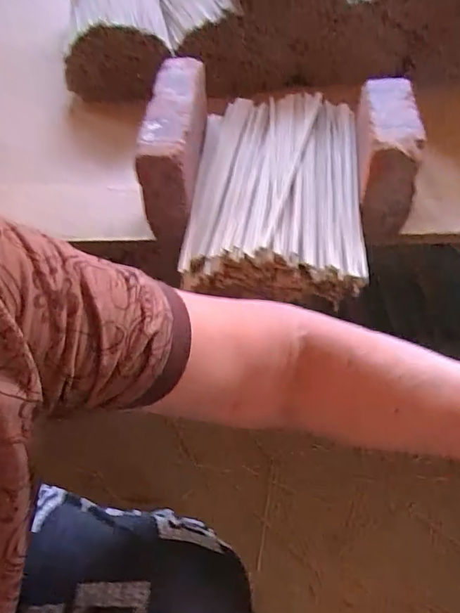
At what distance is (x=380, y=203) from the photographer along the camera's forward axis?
0.511 m

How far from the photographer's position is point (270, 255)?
1.440 ft

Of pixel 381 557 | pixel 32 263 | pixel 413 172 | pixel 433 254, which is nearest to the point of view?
pixel 32 263

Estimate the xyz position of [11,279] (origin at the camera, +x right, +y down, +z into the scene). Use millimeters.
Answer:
(-97, -12, 216)

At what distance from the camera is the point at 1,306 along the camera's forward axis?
0.678 feet

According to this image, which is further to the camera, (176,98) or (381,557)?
(381,557)

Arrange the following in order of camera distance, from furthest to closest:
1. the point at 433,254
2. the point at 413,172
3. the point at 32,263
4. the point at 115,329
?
the point at 433,254 → the point at 413,172 → the point at 115,329 → the point at 32,263

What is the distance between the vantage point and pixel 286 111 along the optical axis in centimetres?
62.6

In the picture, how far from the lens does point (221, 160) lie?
2.179 feet

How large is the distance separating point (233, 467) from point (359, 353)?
524 millimetres

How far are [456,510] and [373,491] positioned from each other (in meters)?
0.131

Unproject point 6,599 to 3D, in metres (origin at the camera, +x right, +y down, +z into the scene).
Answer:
(-0.123, 0.161, 0.268)

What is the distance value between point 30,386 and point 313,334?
0.631 ft

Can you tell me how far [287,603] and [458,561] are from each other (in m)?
0.267

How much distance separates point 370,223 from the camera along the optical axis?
542 mm

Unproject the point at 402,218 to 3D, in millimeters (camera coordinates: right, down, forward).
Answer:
(182, -92, 512)

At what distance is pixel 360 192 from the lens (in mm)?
515

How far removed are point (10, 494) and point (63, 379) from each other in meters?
0.062

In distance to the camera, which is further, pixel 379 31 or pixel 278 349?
pixel 379 31

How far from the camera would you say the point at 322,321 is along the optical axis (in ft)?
1.152

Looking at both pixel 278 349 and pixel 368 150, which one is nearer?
pixel 278 349

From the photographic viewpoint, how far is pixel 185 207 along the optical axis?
1.638ft

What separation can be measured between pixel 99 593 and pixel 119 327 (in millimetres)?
196
